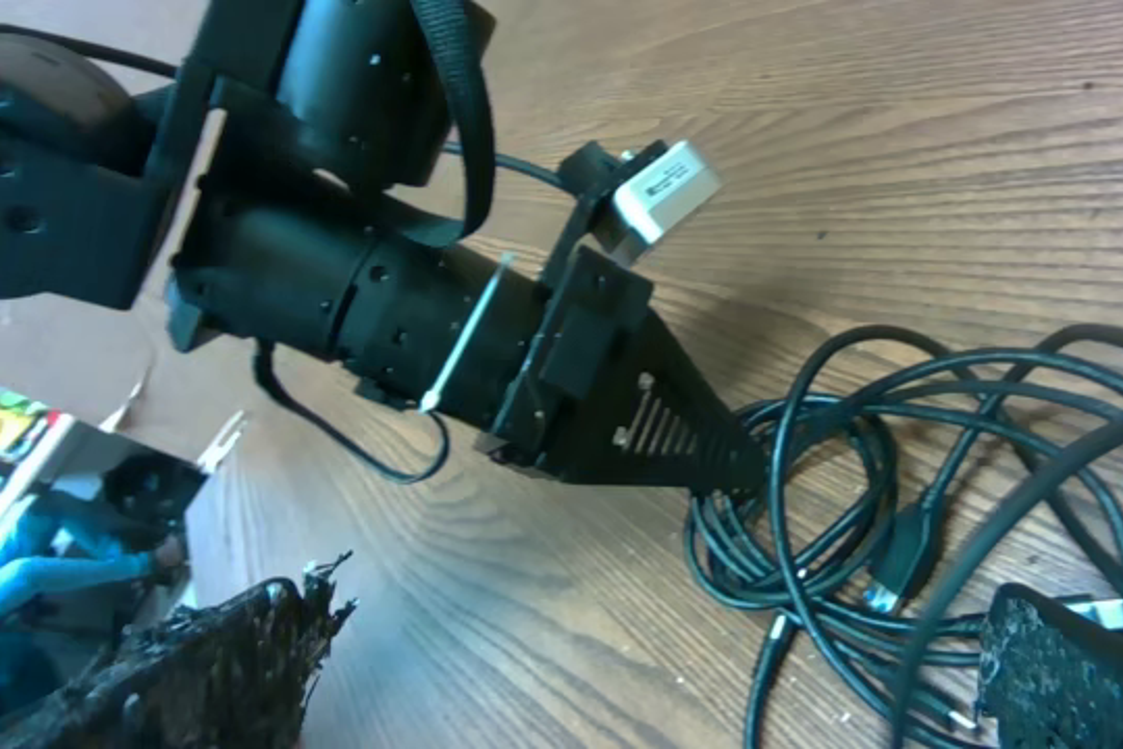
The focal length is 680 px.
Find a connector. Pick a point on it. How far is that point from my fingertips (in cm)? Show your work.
Where the fingertips would meet: at (656, 619), depth ≈ 9.5 cm
Connector: at (901, 571), depth ≈ 22.3 cm
Ahead = object depth - fingertip depth = 22.3 - 9.5 = 12.8 cm
Right of the fingertips ≈ 8.1 cm
Down from the fingertips ≈ 3.1 cm
Distance = √(ahead² + right² + down²) = √(12.8² + 8.1² + 3.1²) = 15.5 cm
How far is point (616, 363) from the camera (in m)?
0.226
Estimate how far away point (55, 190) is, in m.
0.161
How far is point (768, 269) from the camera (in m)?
0.341
